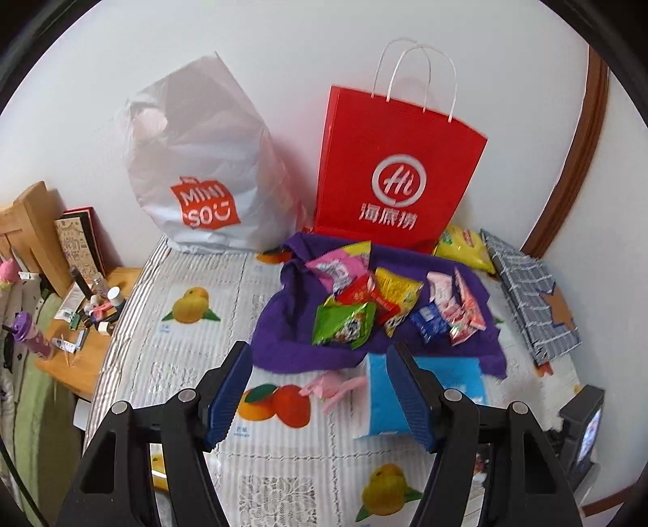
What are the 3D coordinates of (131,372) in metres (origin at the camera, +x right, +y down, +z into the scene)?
(-0.236, 0.115, 0.232)

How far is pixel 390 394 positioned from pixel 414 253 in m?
0.268

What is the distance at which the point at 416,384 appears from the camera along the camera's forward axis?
0.080 metres

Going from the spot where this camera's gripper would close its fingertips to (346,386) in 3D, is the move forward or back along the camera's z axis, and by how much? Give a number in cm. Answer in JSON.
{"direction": "forward", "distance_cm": 9.7}

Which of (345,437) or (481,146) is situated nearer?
(345,437)

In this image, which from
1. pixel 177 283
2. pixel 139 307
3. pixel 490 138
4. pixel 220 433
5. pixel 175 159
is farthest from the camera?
pixel 490 138

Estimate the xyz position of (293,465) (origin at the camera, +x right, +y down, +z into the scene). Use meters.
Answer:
(-0.026, 0.190, 0.204)

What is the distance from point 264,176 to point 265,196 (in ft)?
0.093

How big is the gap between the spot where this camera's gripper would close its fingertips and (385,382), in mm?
132

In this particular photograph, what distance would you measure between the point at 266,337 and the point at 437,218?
323mm

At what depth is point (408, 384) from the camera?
86 mm

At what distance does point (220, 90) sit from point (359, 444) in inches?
16.20

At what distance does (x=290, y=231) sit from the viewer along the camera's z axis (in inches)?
15.86

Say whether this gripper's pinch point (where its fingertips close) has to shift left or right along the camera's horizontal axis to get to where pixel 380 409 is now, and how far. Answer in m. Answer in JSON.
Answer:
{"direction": "right", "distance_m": 0.057}

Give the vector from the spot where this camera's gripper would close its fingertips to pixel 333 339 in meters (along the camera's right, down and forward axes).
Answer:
(0.017, 0.034, 0.158)

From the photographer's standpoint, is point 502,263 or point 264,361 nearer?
point 264,361

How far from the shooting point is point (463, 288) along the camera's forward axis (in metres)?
0.375

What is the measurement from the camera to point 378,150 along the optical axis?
29.9 centimetres

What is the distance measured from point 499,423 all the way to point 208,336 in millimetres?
311

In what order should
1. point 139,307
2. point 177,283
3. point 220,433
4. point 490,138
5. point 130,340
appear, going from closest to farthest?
point 220,433 → point 130,340 → point 139,307 → point 177,283 → point 490,138

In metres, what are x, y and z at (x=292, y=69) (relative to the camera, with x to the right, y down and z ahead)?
(-0.045, -0.348, 0.298)

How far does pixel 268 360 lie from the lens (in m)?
0.265

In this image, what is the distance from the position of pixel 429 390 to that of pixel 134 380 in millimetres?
318

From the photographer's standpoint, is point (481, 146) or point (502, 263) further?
point (502, 263)

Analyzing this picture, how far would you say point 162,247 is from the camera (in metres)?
0.383

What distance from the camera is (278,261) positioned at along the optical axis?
1.304 ft

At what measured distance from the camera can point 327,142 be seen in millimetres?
301
